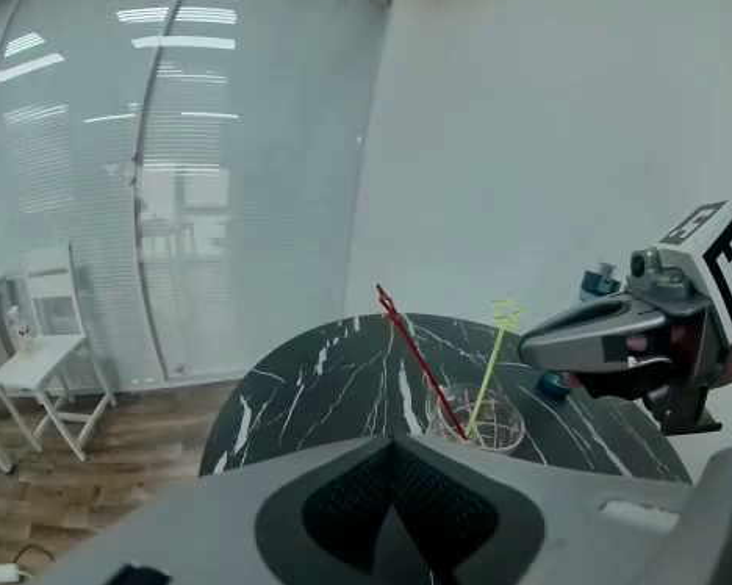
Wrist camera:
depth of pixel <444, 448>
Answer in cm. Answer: Looks like 8.3 cm.
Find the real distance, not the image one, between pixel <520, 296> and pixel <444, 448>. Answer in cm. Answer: Approximately 79.7 cm.
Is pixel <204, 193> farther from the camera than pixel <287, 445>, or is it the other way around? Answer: Pixel <204, 193>, I'd say.
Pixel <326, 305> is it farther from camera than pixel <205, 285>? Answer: yes
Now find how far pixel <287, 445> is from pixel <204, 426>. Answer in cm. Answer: ~114.8 cm
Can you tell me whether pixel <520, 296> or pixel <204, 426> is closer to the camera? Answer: Pixel <520, 296> is the nearer one.
